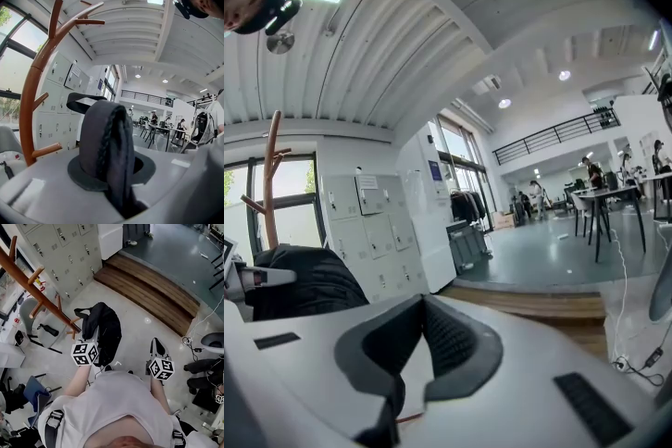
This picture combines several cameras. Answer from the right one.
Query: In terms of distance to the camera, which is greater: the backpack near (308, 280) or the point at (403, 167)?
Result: The point at (403, 167).
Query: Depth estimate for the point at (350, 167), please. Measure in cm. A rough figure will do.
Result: Around 153 centimeters.
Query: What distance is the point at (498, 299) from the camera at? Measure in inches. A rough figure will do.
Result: Around 56 inches.
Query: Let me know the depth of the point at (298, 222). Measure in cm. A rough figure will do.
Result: Around 113 centimeters.
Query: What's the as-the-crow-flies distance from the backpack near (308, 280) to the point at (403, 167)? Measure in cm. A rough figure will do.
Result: Around 235 centimeters.
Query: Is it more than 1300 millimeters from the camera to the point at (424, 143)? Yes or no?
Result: Yes.
